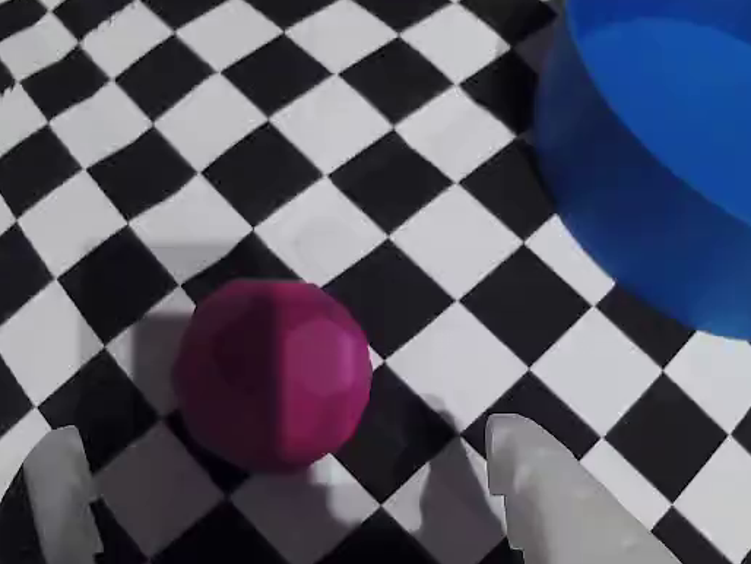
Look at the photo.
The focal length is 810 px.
The pink ball has a width of 3.2 centimeters.
From the lens, the pink ball is about 11.9 centimeters away.
